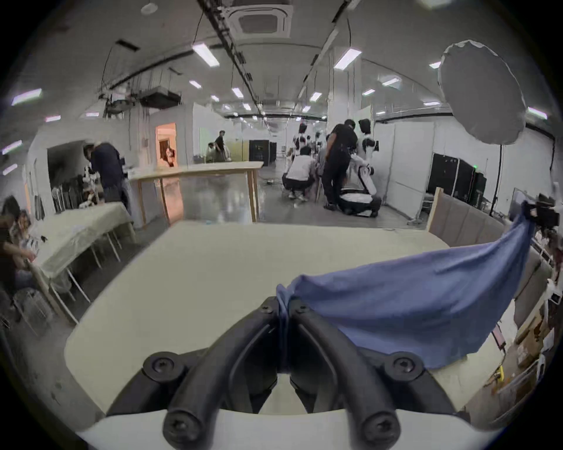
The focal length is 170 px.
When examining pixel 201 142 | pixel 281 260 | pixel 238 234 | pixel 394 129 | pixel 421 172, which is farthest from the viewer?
pixel 201 142

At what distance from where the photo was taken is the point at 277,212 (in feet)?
8.45

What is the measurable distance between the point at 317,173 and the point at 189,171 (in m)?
2.26

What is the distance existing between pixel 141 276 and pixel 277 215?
80.15 inches

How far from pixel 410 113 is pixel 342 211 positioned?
24.636 ft

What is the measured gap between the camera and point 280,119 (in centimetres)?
630.3

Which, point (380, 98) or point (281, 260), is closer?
point (281, 260)

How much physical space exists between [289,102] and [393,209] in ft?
19.99

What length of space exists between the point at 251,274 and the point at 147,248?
0.67 metres

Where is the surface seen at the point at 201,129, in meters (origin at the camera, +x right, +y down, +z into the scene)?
(-3.283, -3.928, 5.541)

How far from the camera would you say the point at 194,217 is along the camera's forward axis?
7.665 feet

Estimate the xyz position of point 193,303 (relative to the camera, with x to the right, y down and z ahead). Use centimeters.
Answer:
(-30.8, 27.3, 49.4)

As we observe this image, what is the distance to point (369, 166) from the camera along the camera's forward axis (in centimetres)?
229.4

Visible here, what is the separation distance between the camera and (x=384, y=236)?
3.202ft

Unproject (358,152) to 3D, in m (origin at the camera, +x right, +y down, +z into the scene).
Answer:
(1.174, -1.120, 2.217)

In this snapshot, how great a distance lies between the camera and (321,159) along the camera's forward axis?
2656 mm

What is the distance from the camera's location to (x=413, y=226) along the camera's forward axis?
7.542 feet

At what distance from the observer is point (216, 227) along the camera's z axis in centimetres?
102.7

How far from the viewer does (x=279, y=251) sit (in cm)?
80.8

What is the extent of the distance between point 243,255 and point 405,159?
3234 mm

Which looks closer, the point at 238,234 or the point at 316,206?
the point at 238,234

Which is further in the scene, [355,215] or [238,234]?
[355,215]

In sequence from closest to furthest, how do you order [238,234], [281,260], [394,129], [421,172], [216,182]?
[281,260] < [238,234] < [421,172] < [394,129] < [216,182]
